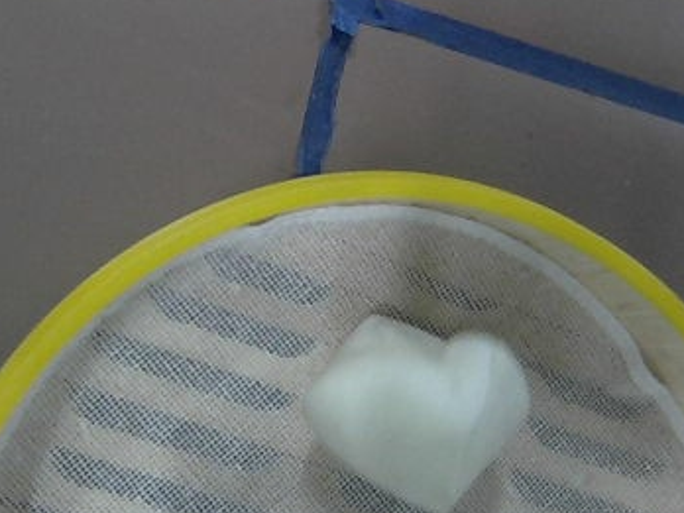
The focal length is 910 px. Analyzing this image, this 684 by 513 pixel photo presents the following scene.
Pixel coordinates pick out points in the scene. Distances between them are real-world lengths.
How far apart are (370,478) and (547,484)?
2.12 inches

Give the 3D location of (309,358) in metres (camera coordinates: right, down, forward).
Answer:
(-0.009, 0.028, 0.246)

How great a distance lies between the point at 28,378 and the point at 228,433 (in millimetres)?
60

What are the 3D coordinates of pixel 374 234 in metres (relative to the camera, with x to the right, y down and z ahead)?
(0.008, -0.006, 0.246)

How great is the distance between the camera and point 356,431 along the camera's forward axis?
0.239 m

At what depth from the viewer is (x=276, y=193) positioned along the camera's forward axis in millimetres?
220

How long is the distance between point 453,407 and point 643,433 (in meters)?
0.063

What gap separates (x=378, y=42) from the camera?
28.6cm

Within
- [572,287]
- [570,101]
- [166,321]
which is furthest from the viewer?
[570,101]

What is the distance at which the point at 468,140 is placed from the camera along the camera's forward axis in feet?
0.959

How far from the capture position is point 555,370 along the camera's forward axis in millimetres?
260

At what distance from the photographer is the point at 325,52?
11.04 inches

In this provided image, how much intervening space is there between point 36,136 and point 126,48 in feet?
0.121

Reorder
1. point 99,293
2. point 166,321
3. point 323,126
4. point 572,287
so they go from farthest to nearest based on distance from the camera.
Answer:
point 323,126, point 572,287, point 166,321, point 99,293

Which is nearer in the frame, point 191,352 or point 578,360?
point 191,352

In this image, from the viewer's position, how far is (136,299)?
0.756 ft

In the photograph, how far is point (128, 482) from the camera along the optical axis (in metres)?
0.232

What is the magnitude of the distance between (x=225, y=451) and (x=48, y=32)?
128mm

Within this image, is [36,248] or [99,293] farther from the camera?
[36,248]

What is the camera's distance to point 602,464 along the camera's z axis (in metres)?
0.264

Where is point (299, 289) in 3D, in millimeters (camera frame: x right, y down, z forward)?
(-11, 9, 243)

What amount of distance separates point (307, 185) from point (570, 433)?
0.106 metres

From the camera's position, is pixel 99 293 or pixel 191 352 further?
pixel 191 352
